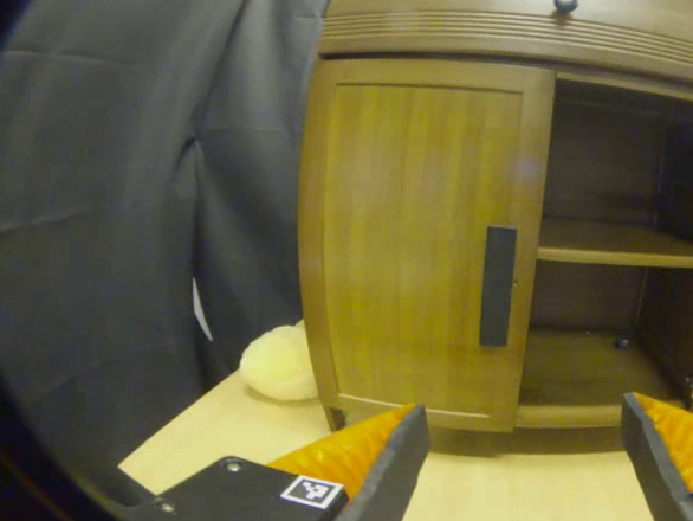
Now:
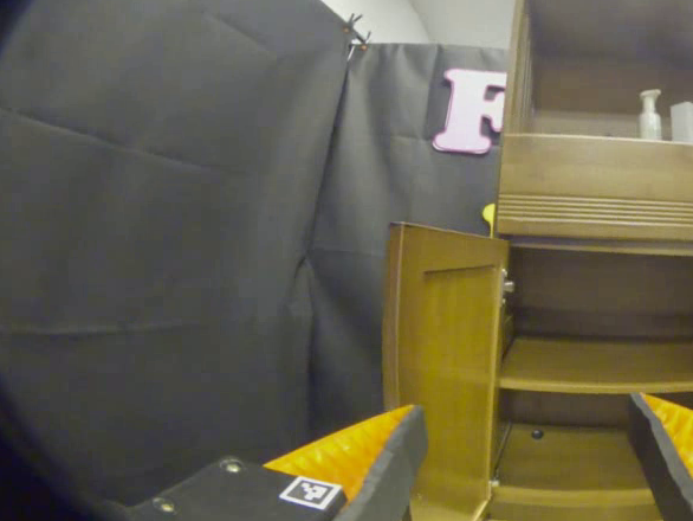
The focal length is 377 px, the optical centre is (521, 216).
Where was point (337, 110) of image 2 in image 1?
[243, 1]
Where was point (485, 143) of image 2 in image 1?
hidden
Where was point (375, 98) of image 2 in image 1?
out of view
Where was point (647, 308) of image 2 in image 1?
hidden
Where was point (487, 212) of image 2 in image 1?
hidden
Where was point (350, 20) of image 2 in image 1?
out of view
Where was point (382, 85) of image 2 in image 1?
out of view
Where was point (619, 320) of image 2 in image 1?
hidden
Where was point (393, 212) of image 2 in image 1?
[282, 93]
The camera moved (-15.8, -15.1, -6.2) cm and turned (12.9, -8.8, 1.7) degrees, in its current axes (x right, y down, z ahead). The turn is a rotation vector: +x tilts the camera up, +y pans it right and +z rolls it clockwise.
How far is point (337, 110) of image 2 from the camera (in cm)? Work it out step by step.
Same point in image 1: (243, 1)
Lens distortion: too large to triangulate
Depth by eye ~ 113.3 cm
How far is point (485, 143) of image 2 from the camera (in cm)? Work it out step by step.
Same point in image 1: hidden, so can't triangulate
Depth by eye ~ 117.6 cm
